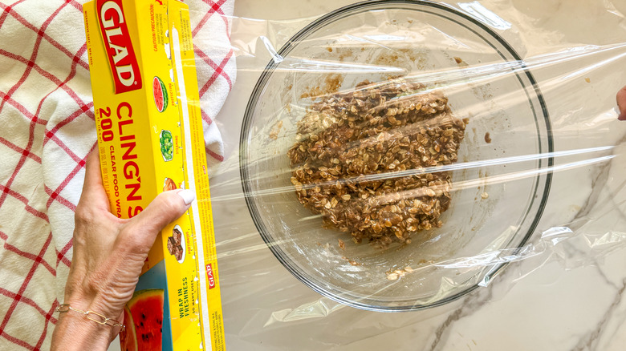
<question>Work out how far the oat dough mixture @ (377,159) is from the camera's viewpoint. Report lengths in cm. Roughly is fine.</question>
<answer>43 centimetres, roughly.</answer>
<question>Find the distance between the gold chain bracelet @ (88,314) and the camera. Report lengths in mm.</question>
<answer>389 millimetres.</answer>
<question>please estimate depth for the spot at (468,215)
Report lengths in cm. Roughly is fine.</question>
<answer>About 47 centimetres.</answer>
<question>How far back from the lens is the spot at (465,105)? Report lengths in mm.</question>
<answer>I'd say 461 millimetres.</answer>
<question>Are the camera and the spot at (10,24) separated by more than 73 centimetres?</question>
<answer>no</answer>
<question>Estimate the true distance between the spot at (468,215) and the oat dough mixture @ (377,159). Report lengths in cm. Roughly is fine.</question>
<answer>Straight line: 11 centimetres.</answer>
